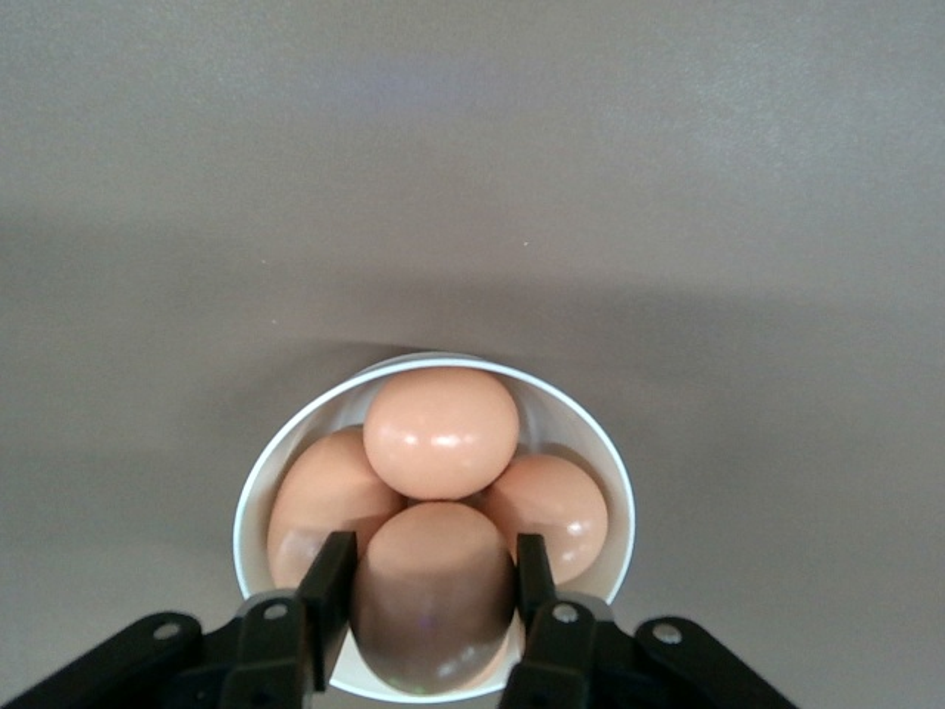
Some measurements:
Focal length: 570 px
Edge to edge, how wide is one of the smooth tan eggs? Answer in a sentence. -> I'd say 4.4 centimeters.
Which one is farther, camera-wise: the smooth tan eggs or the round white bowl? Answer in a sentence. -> The round white bowl is farther.
